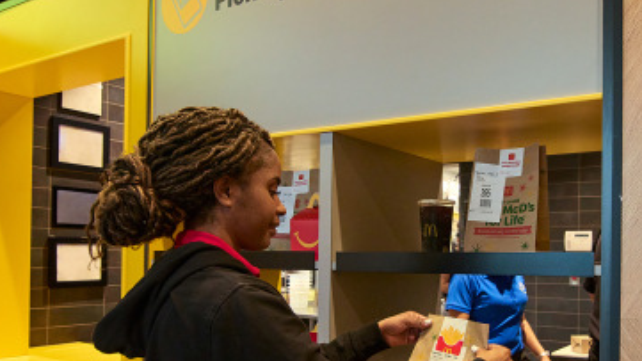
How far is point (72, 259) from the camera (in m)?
3.78
